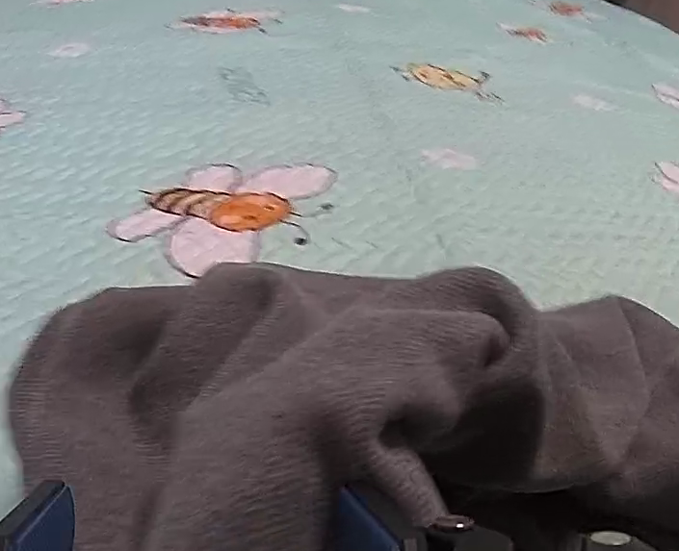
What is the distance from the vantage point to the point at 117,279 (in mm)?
422

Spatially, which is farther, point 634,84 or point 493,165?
point 634,84

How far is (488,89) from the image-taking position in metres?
0.84

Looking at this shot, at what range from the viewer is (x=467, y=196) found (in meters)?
0.58

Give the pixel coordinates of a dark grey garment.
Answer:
[361, 400]

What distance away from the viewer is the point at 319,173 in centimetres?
57.9

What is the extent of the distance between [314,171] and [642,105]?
57.5 cm

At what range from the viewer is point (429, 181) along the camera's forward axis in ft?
1.94

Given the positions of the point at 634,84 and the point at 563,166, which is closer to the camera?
the point at 563,166

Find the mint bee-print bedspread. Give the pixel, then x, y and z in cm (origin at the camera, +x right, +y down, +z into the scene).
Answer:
[120, 131], at (-18.9, -13.0, 60.7)

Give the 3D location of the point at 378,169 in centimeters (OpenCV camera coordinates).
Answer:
(3.3, -8.8, 60.1)

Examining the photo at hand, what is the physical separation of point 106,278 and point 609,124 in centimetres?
63.4

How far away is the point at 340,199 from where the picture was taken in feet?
1.79

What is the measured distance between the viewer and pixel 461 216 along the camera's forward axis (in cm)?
54.8

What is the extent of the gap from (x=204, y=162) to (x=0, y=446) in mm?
325

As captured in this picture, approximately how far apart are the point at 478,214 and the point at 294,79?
1.034ft

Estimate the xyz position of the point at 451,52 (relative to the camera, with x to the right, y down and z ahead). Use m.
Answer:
(0.161, -0.307, 0.957)

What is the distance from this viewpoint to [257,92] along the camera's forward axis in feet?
2.38
